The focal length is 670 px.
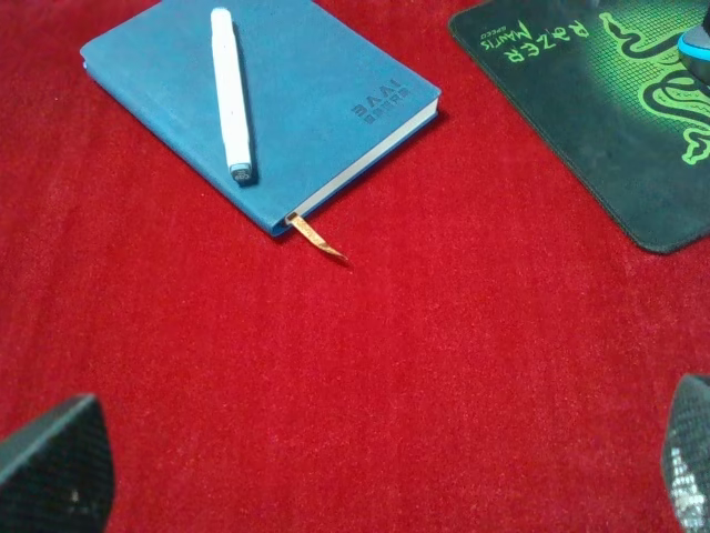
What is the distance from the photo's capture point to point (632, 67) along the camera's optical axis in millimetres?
488

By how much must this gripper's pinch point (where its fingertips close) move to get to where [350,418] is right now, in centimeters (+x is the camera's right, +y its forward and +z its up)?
(-0.9, 22.5, -4.6)

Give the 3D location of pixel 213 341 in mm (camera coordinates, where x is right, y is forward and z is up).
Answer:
(-81, 370, -39)

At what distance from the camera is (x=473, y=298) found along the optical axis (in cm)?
38.8

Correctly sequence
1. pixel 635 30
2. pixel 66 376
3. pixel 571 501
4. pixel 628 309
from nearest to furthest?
1. pixel 571 501
2. pixel 66 376
3. pixel 628 309
4. pixel 635 30

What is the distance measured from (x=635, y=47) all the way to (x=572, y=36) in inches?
1.78

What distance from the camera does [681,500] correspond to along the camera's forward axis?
93mm

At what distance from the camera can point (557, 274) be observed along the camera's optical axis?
0.398 m

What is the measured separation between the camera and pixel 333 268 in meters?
0.397

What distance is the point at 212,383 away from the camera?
357 millimetres

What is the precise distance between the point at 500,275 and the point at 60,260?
0.258 metres

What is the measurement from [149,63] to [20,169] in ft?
0.362

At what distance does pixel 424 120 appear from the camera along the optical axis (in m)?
0.453

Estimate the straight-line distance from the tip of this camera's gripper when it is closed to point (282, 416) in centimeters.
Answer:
23.3

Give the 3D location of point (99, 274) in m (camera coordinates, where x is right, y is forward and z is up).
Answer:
(-0.151, 0.391, -0.002)

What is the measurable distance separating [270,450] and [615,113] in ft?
1.049

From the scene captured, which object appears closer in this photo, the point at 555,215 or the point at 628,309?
the point at 628,309

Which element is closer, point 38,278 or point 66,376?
point 66,376

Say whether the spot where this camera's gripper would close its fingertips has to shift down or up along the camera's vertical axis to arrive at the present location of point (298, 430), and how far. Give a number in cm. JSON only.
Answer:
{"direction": "down", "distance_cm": 5.1}

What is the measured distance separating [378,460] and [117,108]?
297 mm

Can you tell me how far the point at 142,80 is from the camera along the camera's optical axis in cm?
45.7

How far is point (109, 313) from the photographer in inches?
14.88

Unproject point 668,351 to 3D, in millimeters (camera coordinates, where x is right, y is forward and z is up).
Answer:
(169, 373, -44)

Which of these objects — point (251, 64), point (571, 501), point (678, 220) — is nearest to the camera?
point (571, 501)

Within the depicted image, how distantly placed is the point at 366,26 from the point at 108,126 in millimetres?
203

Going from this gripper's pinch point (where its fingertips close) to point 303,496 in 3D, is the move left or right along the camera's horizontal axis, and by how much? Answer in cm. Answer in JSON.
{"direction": "left", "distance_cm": 3.1}

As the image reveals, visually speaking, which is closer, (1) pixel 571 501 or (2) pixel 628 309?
(1) pixel 571 501
